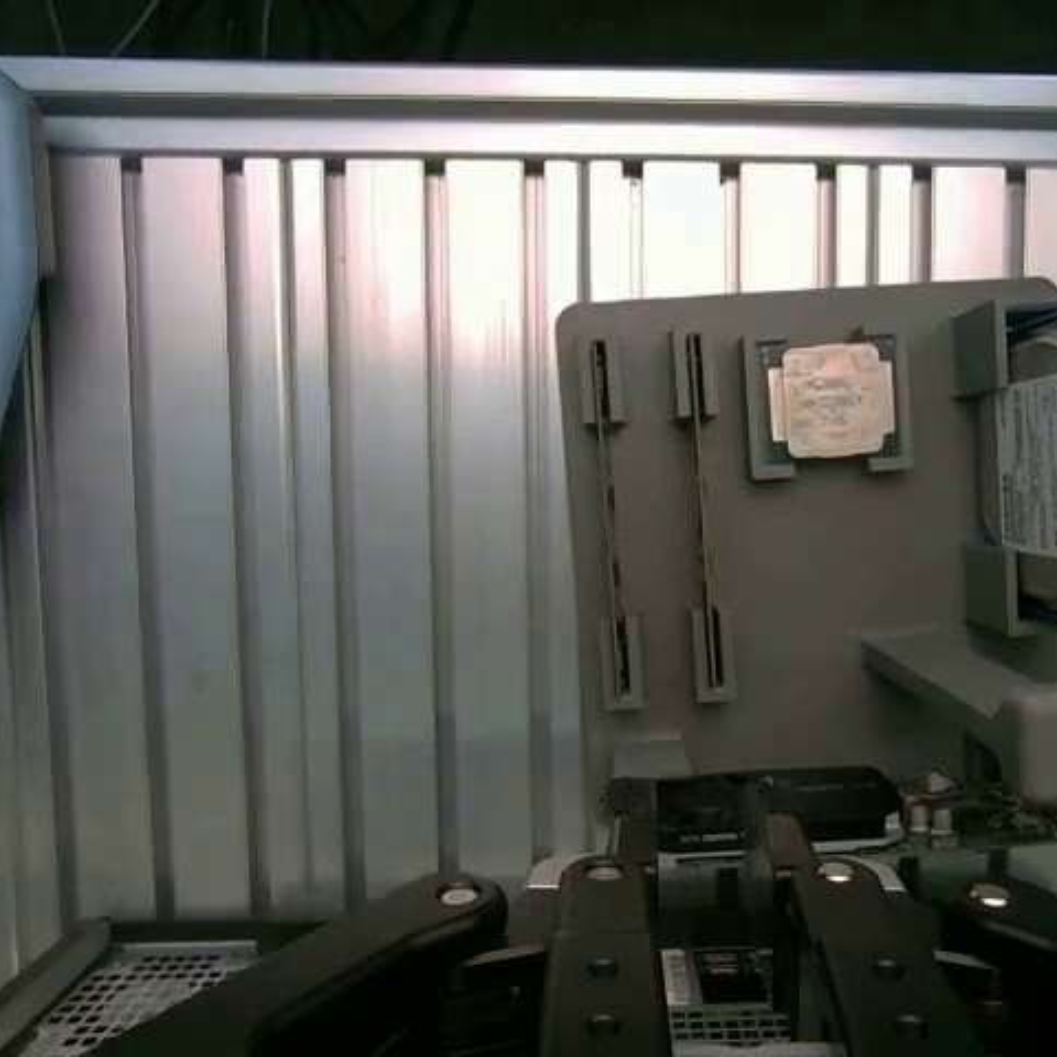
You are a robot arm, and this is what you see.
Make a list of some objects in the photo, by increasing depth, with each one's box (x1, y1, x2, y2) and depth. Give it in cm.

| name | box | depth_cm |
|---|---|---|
| perforated metal case | [22, 940, 258, 1057] | 33.0 |
| computer processor | [744, 335, 909, 480] | 33.8 |

